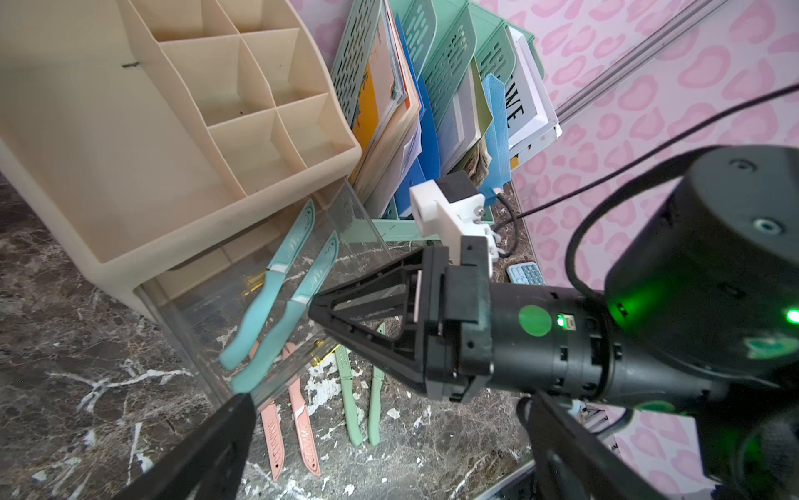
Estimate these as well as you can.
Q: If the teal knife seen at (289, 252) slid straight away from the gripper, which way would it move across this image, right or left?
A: Left.
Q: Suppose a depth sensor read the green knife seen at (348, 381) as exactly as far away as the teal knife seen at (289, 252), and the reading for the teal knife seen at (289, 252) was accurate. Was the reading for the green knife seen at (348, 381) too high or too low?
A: Too low.
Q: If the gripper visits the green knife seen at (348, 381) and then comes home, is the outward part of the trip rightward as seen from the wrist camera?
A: No.
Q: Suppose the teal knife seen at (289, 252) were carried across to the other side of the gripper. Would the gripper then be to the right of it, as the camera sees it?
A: No.
